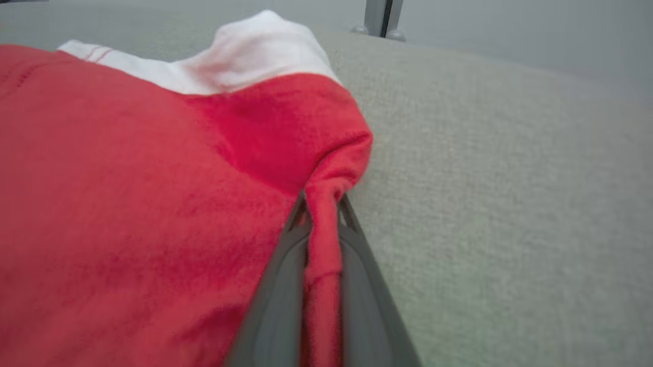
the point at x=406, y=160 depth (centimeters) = 12.6
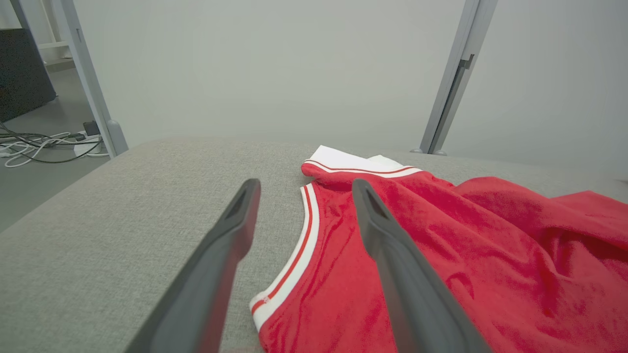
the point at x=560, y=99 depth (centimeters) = 57.6
